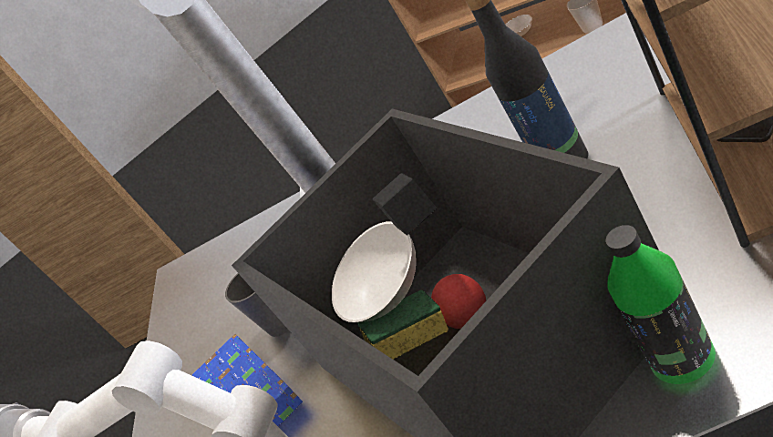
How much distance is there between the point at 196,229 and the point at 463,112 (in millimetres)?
1812

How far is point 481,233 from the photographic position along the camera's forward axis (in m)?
1.264

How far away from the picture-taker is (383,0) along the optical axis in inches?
147.78

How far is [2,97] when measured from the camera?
2279 millimetres

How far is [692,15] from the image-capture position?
1090 mm

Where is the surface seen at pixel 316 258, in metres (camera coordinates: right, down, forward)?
(-0.092, 0.052, 1.172)

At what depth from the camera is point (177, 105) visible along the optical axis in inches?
154.25

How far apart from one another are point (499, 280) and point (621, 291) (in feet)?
1.061

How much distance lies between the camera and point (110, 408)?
1.015 metres

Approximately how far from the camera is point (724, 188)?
96.3 cm

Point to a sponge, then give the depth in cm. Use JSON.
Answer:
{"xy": [405, 326], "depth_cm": 107.6}

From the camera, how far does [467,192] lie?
1.188 metres

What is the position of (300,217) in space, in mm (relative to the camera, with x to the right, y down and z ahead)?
(-111, -2, 1142)

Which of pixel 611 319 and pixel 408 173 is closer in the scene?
pixel 611 319

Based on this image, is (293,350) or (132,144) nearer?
(293,350)

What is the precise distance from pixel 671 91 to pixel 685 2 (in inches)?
17.70

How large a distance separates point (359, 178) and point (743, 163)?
483 mm

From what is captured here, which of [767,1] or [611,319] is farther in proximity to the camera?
[767,1]
